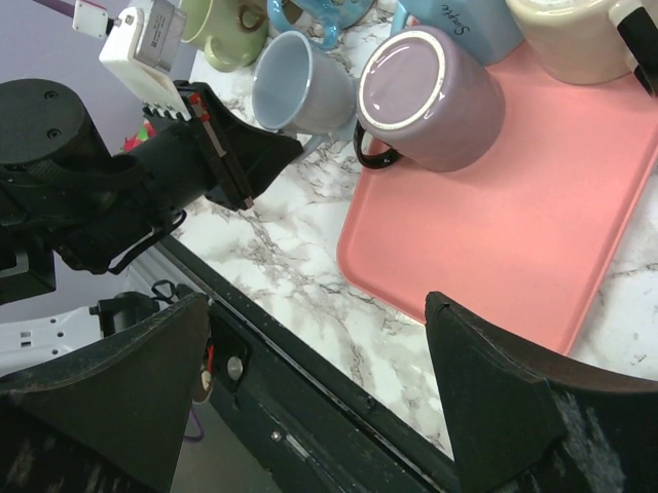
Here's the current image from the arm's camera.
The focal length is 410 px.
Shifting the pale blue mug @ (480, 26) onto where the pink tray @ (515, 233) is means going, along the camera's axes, 3.3 cm to the right, 14.7 cm down and 1.9 cm forward.
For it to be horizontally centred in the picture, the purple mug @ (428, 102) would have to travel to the left.
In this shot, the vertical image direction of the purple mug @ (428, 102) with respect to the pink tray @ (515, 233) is up.
